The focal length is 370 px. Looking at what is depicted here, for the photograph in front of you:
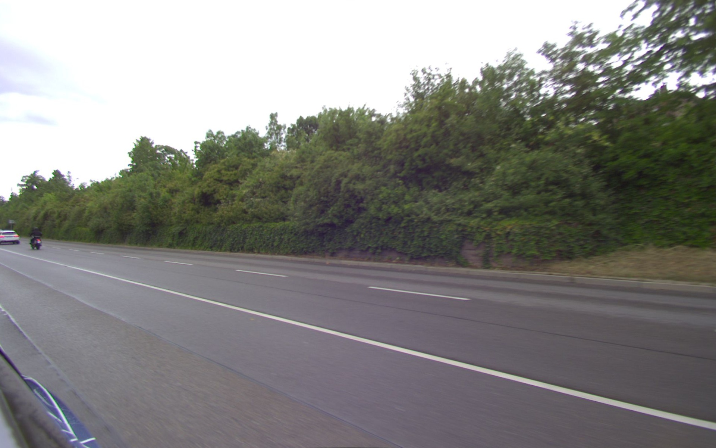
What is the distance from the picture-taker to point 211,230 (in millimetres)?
22044

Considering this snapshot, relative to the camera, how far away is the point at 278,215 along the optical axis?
18223 millimetres

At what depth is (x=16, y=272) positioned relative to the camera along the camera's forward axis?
13990 mm

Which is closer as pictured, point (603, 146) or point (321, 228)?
point (603, 146)

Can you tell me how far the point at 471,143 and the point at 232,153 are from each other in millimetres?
21742

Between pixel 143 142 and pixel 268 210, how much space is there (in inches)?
2639

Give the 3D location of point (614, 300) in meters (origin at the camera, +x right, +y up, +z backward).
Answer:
(4.79, -1.38, -6.79)

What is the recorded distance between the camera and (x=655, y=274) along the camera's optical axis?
846cm

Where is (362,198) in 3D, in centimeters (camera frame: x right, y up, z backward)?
(40, 93, -1464)

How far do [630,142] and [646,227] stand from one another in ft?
8.18

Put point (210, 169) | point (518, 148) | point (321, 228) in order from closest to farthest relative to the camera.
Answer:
point (518, 148) < point (321, 228) < point (210, 169)

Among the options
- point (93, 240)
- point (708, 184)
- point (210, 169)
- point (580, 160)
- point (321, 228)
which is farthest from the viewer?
point (93, 240)

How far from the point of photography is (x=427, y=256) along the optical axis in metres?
12.2

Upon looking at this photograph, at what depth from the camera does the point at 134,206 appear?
32.6m

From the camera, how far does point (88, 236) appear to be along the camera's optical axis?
39.1 m

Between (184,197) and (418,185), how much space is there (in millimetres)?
18923

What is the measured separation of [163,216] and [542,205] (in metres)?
25.3

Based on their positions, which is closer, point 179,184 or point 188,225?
point 188,225

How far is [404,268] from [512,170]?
439cm

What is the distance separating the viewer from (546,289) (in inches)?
324

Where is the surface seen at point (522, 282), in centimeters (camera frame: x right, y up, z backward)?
(431, -145, -941)

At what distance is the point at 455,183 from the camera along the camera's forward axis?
11859 mm
